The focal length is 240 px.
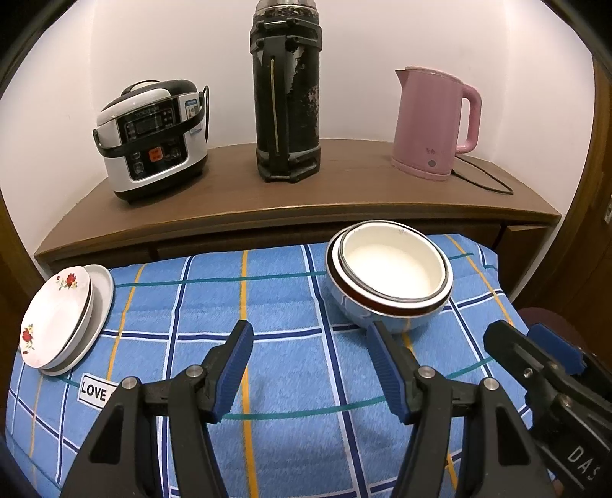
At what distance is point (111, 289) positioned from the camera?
9.41 inches

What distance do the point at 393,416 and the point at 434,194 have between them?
1.159ft

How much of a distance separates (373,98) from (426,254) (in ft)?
1.869

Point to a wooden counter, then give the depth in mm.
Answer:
(290, 192), 339 mm

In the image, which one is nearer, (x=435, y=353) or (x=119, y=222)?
(x=435, y=353)

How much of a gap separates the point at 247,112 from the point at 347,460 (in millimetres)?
720

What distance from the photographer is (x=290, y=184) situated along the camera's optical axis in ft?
1.188

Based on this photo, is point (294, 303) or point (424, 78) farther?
point (424, 78)

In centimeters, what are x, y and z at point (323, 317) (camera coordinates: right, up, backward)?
(1.6, -5.5, -23.3)

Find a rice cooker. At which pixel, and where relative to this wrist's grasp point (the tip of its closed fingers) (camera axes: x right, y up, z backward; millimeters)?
[153, 137], offset (-239, 229, -137)

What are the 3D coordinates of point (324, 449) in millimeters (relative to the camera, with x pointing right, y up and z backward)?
(12, -144, -141)

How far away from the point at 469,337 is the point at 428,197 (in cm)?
23.6

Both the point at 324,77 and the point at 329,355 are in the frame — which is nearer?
the point at 329,355

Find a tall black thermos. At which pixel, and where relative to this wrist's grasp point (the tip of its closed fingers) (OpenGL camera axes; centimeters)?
[287,91], offset (-2.9, 27.9, -13.8)

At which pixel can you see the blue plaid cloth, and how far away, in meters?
(282, 356), 0.203 meters

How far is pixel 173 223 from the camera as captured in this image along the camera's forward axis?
0.288 metres

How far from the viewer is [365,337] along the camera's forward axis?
0.216 metres

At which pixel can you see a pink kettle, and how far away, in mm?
(435, 123), 345 mm

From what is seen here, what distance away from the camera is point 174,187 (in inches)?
14.73

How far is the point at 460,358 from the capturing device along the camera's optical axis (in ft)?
0.627

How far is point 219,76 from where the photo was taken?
44.6cm

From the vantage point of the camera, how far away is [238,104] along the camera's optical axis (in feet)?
1.684
